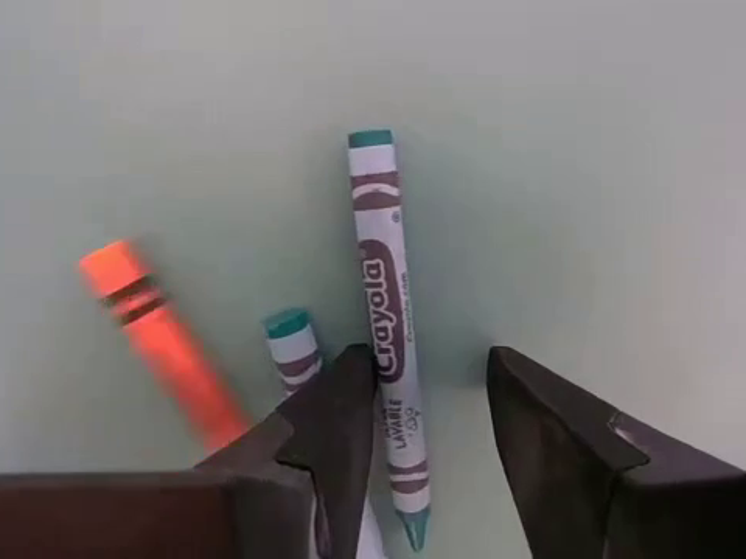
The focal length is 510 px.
Operator: The arm must reach the orange crayon at (162, 340), starting from the teal crayon at (392, 333); which direction across the image is that, left or right?
Robot: left
Operator: Suppose a robot labels objects in order along a horizontal pass, and the orange crayon at (162, 340) gets an earlier label than the teal crayon at (392, 333). Did it start at the left or right?
Robot: left
